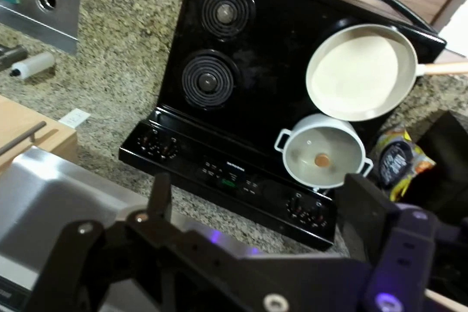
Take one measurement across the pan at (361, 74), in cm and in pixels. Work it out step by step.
True size ≈ 25.4 cm
Opposite edges: (366, 23), (401, 101)
Size in the image = √((401 − 366)² + (101 − 23)²) = 85 px
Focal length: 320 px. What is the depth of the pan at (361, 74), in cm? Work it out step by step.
Depth = focal length × true size ÷ size in the image = 320 × 25.4 ÷ 85 = 95.6 cm
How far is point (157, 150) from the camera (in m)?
1.080
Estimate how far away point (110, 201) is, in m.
0.424
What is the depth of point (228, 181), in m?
1.065
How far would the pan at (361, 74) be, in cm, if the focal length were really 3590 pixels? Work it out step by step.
Depth = focal length × true size ÷ size in the image = 3590 × 25.4 ÷ 85 = 1072.8 cm
